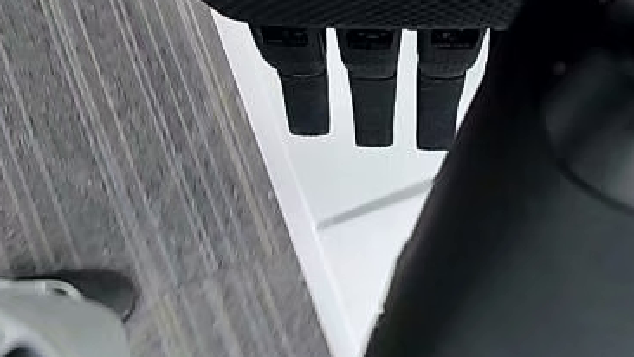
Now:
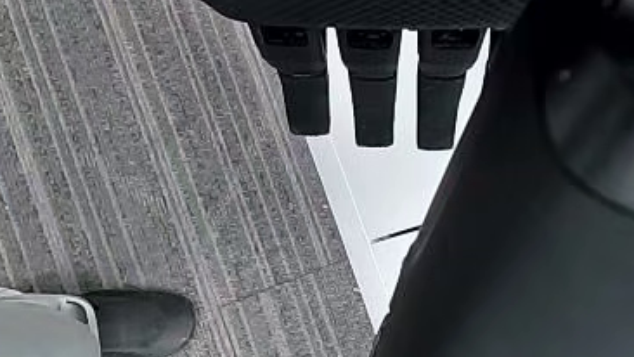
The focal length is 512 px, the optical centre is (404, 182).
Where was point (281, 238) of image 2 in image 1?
[225, 225]
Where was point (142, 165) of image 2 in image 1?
[80, 149]
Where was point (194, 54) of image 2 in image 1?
[138, 39]
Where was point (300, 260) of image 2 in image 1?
[244, 248]
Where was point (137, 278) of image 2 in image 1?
[74, 262]
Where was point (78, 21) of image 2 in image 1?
[16, 1]
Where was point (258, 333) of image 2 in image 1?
[201, 318]
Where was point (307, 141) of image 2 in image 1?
[252, 129]
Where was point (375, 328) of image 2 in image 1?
[320, 316]
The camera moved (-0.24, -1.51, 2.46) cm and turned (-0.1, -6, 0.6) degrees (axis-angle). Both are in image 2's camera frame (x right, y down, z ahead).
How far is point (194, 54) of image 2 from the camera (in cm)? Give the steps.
Same point in image 1: (138, 39)
Lens distortion: small
Without the rotation = (138, 39) rotated by (0.1, 6, -0.6) degrees = (201, 47)
Shift in x = 201 − 194 = 7 px, too small to triangulate
Depth ≈ 58.6 cm
